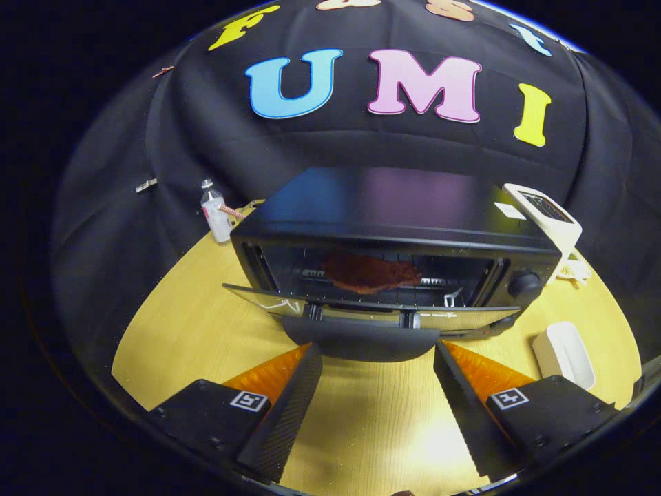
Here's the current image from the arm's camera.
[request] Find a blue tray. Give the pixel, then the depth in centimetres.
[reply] no blue tray in this image
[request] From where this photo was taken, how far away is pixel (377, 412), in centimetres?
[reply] approx. 18.3 cm
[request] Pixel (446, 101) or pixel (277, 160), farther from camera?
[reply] pixel (277, 160)
